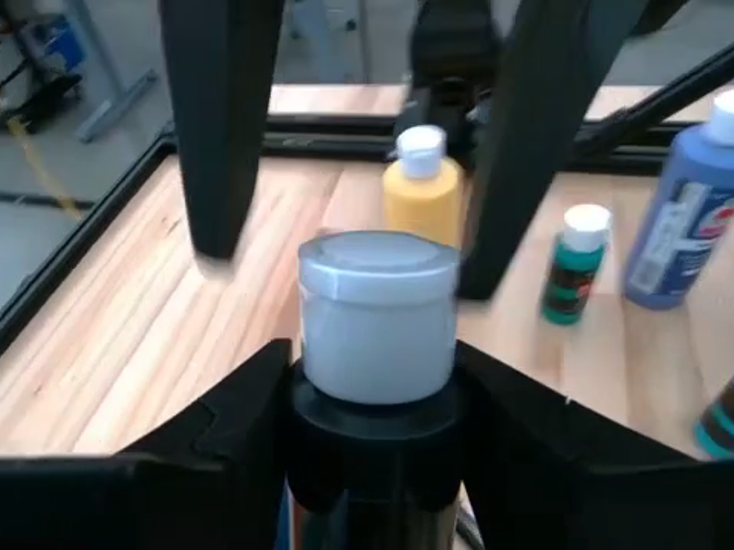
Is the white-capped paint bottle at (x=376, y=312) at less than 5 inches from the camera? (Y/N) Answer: Y.
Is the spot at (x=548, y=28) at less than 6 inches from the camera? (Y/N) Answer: Y.
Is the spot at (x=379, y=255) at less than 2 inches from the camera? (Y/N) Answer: N.
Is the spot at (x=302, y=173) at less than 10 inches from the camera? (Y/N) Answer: N.
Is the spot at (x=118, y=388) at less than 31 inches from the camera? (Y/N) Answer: Y.
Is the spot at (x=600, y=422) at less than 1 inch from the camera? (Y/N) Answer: N.
